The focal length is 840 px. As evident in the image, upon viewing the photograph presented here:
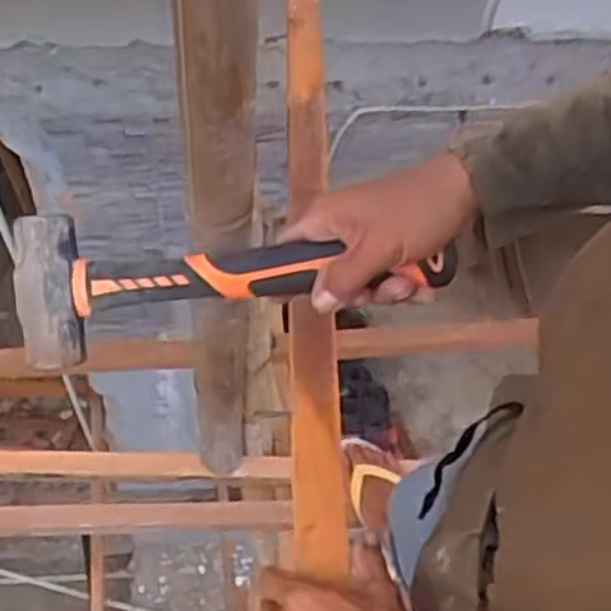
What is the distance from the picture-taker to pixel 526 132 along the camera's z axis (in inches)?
20.44

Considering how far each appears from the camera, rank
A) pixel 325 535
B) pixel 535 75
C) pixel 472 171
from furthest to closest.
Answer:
pixel 535 75 > pixel 325 535 > pixel 472 171

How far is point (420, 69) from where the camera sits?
165.5 centimetres

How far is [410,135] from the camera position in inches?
71.16

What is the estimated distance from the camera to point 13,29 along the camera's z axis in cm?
148.6

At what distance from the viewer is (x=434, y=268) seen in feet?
1.80

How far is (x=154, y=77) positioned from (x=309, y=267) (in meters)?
1.22

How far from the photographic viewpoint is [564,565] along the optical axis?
1.169 ft

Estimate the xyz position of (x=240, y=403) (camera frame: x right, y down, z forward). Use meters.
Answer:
(-0.109, 0.160, 1.379)

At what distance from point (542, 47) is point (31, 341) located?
1.37 m

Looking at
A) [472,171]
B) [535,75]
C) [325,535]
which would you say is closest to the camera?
[472,171]

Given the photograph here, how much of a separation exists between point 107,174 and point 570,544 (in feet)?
5.64

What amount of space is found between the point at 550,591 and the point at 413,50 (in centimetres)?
137.5

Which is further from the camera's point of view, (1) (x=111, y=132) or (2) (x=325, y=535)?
(1) (x=111, y=132)

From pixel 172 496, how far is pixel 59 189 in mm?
839

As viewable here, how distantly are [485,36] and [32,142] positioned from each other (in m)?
0.98

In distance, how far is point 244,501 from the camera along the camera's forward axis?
155.2cm

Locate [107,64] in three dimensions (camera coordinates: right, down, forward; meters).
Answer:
(-0.389, -0.474, 1.602)

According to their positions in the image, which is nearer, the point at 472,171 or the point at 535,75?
the point at 472,171

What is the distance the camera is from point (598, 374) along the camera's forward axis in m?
0.36

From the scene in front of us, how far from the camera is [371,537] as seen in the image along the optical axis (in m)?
0.64

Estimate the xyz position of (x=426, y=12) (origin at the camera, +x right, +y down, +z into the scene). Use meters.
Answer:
(0.212, -0.524, 1.519)
